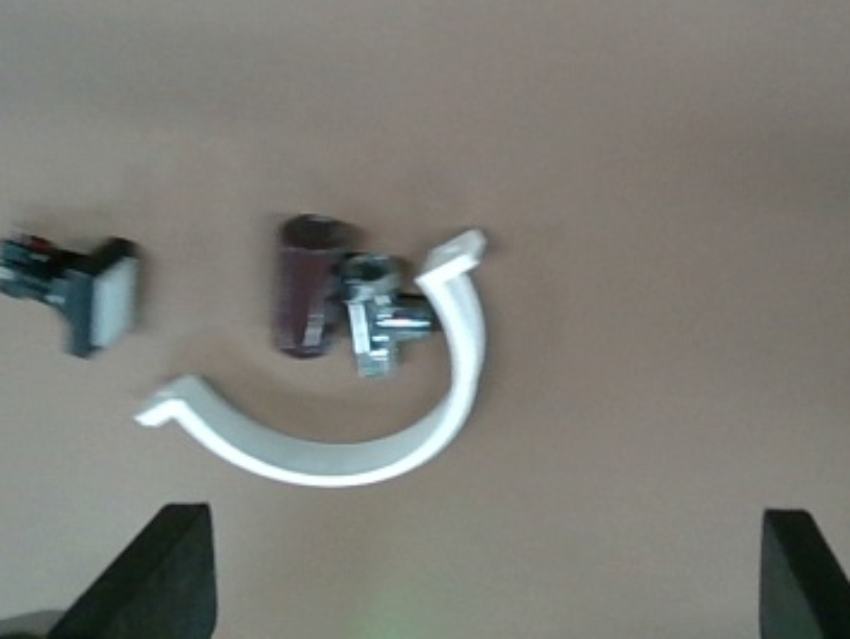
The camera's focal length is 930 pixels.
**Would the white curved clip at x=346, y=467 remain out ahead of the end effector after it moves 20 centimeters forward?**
Yes

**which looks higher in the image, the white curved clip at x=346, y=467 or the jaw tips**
In the image, the white curved clip at x=346, y=467 appears higher than the jaw tips.

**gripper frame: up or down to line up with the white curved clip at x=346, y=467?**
Move down.

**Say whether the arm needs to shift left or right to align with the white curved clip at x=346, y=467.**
Hmm, left.

